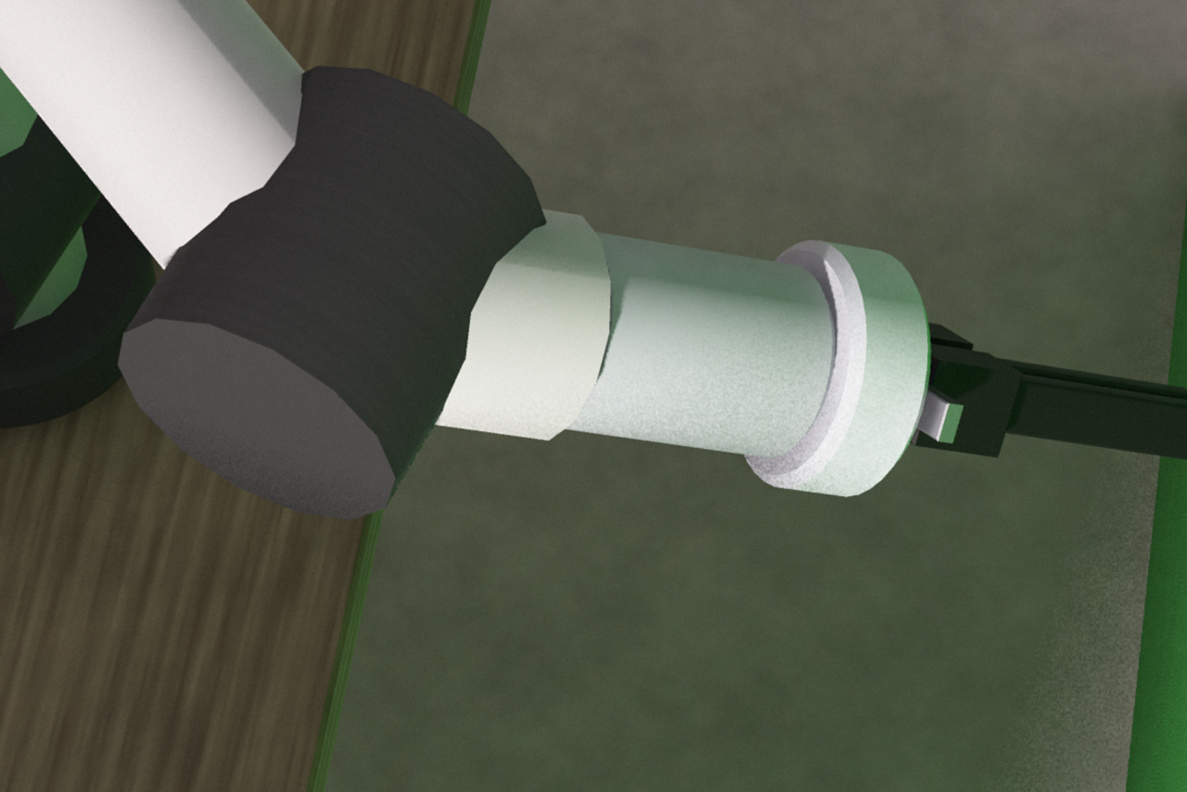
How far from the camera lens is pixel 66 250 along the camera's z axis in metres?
1.614

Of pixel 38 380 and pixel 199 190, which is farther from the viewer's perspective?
pixel 38 380

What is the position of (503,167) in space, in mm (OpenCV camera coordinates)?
(-25, -63, 1207)

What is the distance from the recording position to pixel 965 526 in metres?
2.683

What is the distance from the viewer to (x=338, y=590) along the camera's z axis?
1.607 meters

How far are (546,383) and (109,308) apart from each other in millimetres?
446

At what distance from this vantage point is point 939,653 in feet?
8.650

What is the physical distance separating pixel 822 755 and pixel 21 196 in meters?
1.135

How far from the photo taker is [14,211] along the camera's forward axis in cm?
155.3

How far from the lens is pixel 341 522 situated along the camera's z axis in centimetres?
162.2

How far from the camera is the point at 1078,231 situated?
9.179 ft

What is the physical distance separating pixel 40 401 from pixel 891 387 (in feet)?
1.535

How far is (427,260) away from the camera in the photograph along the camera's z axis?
3.893 feet

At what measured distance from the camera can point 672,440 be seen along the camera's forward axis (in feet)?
4.146

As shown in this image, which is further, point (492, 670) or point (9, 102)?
point (492, 670)

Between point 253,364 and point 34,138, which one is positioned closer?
point 253,364

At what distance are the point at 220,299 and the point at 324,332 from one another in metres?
0.029

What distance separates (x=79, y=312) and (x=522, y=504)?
107.9cm

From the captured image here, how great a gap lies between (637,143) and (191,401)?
164.9 centimetres

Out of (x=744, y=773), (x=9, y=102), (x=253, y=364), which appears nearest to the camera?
(x=253, y=364)

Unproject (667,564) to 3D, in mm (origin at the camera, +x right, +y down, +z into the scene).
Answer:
(45, 103, 2672)

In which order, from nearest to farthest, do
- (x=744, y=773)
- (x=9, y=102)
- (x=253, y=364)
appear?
1. (x=253, y=364)
2. (x=9, y=102)
3. (x=744, y=773)

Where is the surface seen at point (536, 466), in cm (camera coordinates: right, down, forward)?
(-3.5, 4.4, 271.0)
